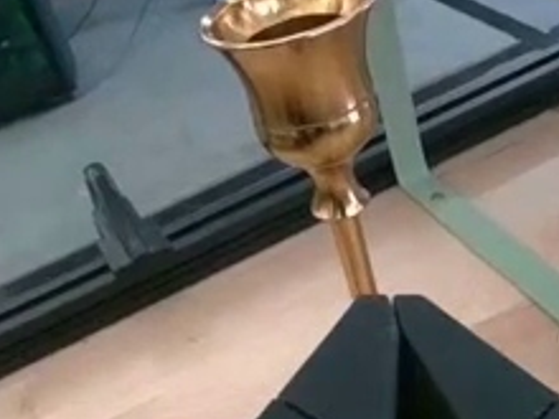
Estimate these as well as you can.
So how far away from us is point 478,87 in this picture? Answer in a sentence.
The estimated depth of point 478,87 from the camera is 0.427m.
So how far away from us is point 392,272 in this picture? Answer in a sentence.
The estimated depth of point 392,272 from the camera is 0.353m.
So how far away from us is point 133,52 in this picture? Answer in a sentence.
The estimated depth of point 133,52 from the camera is 2.823m.
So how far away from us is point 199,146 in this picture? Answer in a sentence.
The estimated depth of point 199,146 from the camera is 2.202m.
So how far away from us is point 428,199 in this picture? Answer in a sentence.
The estimated depth of point 428,199 from the camera is 0.384m.
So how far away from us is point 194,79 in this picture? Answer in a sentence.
The estimated depth of point 194,79 from the camera is 2.531m.
